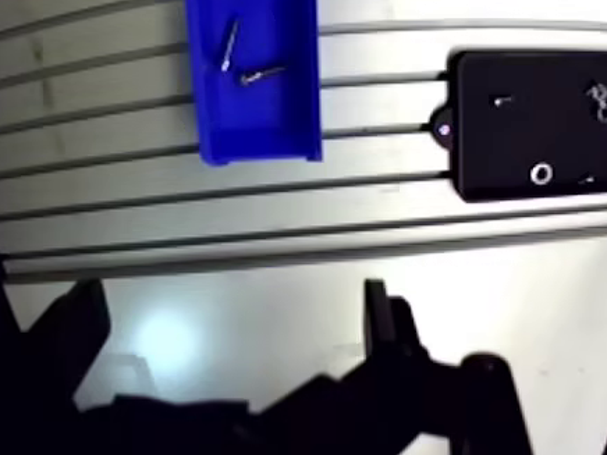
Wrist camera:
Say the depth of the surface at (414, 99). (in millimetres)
About 487 mm.
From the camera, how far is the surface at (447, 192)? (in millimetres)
About 526 mm.
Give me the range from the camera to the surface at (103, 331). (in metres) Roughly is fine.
About 0.17 m.
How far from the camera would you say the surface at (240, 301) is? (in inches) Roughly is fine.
About 22 in.
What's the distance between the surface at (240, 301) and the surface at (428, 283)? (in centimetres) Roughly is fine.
About 20 cm.
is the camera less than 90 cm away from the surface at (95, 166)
Yes.
